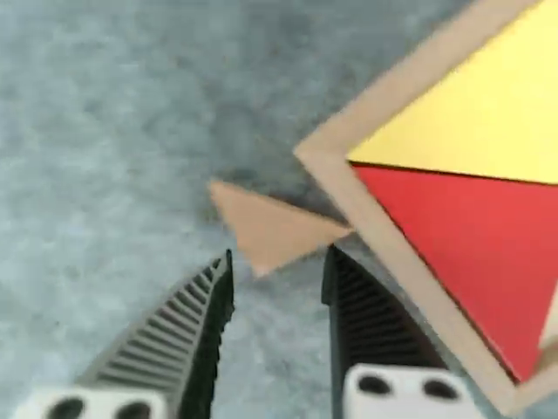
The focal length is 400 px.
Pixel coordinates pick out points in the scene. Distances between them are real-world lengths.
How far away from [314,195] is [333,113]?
25 mm

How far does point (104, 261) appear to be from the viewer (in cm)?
12.6

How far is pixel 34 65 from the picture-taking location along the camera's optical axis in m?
0.11

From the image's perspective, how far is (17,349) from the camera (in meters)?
0.13

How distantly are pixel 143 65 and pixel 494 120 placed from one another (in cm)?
9.6

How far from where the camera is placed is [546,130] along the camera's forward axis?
106 mm

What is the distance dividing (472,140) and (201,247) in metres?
0.08

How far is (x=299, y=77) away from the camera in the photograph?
11.1 centimetres

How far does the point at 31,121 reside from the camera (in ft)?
0.37

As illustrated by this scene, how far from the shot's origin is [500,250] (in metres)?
0.12

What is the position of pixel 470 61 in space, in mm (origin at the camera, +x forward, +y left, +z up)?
(103, -52, 37)

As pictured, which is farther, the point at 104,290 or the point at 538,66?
the point at 104,290

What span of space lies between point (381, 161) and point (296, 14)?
46 mm

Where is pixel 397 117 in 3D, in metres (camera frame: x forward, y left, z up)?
(0.107, -0.034, 0.023)

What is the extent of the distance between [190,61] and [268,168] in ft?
0.12

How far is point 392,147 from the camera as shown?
0.356ft

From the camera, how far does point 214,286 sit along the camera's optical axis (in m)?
0.10

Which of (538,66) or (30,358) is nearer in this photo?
(538,66)

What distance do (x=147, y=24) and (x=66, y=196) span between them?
0.06 metres

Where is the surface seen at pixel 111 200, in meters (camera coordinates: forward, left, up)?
(0.120, 0.048, 0.001)
